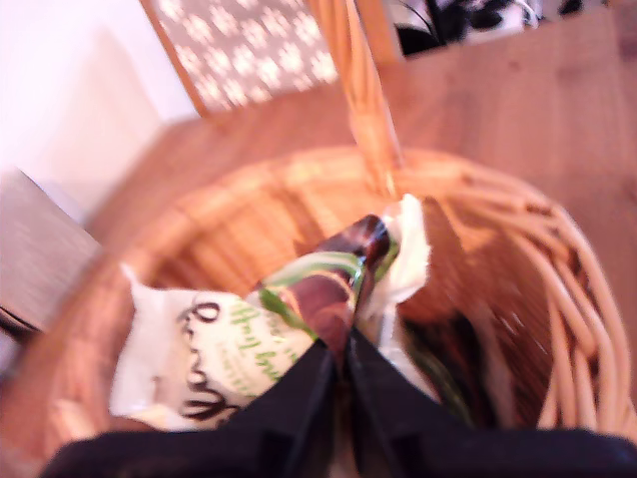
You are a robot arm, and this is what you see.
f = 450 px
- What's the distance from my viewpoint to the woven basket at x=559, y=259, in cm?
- 13.4 cm
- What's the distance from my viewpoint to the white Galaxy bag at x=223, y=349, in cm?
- 13.8 cm
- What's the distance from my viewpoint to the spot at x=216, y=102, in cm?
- 67.3 cm
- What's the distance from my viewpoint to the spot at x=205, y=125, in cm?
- 65.1 cm
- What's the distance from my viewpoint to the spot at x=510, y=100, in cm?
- 39.0 cm
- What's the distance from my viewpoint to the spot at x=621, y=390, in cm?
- 10.9 cm
